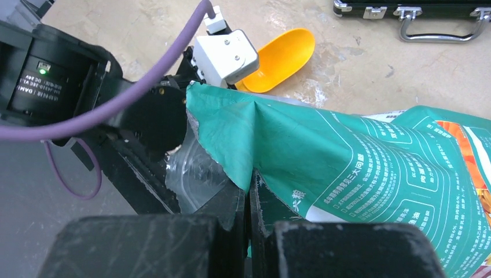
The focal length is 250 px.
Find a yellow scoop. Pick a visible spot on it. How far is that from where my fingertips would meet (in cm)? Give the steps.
Where the fingertips would meet: pixel (246, 187), depth ≈ 14.8 cm
Yellow scoop: pixel (285, 54), depth ≈ 38.9 cm
Ahead = object depth − fingertip depth = 38.9 − 14.8 = 24.1 cm
Right of the fingertips ≈ 5.7 cm
Down from the fingertips ≈ -16.2 cm
Total distance = √(ahead² + right² + down²) = √(24.1² + 5.7² + (-16.2)²) = 29.6 cm
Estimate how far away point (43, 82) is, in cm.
17.3
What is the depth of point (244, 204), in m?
0.094
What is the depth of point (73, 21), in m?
0.522
